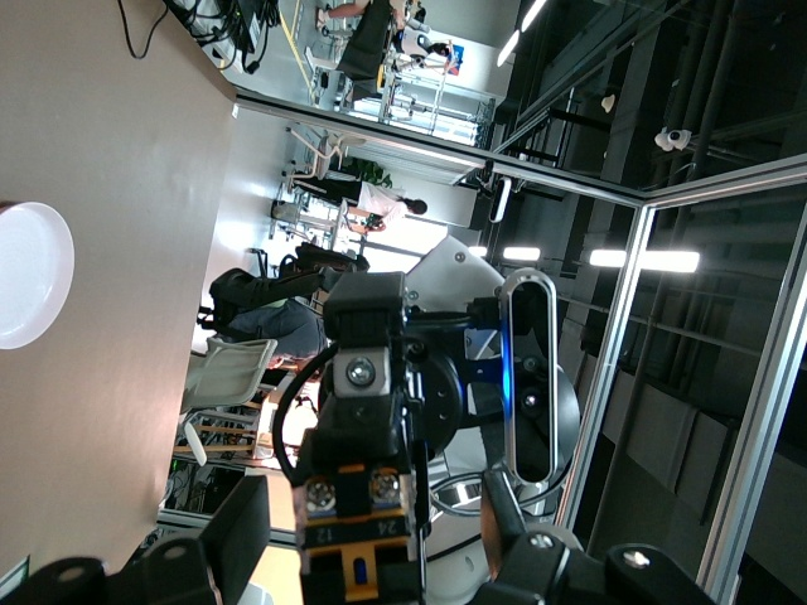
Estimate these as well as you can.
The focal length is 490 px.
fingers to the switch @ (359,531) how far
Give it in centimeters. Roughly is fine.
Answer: 2 centimetres
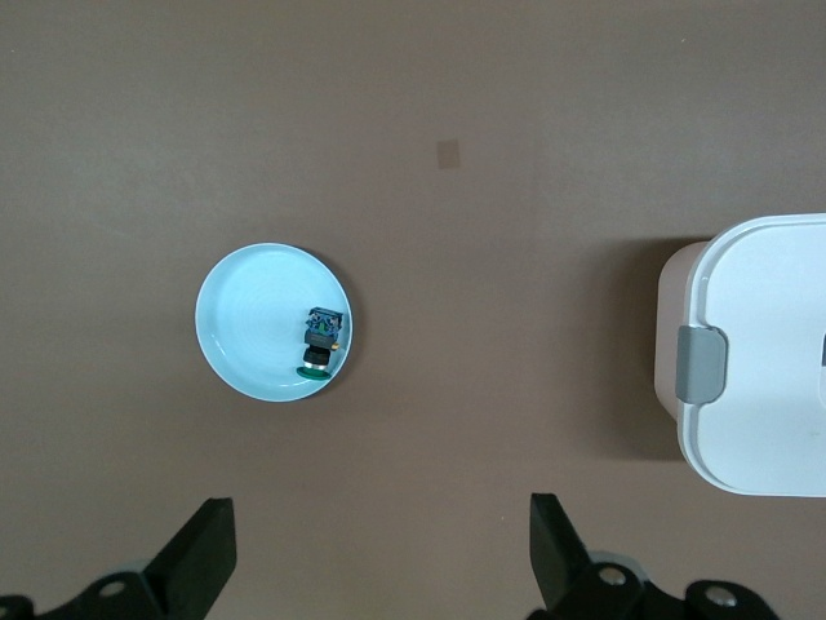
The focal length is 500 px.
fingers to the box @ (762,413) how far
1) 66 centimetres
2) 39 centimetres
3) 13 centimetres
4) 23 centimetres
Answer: 2) 39 centimetres
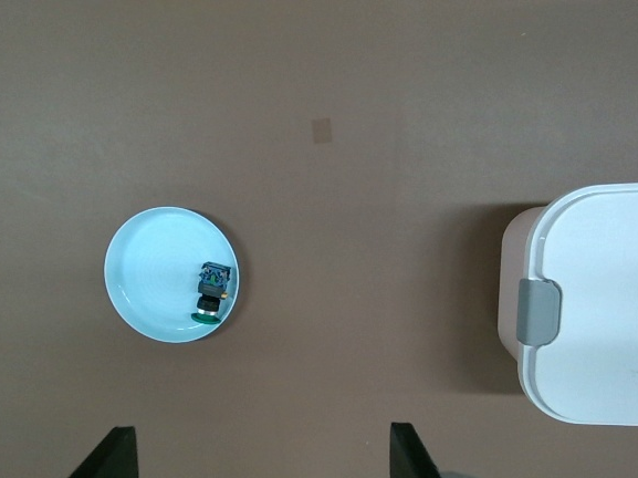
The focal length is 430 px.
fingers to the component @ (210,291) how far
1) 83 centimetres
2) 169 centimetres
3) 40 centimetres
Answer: 3) 40 centimetres
